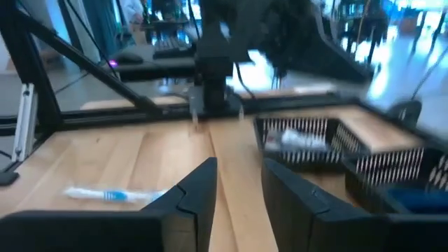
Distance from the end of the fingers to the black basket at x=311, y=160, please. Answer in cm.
24.9 centimetres

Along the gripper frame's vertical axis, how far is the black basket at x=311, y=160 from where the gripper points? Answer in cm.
down 10.4 centimetres

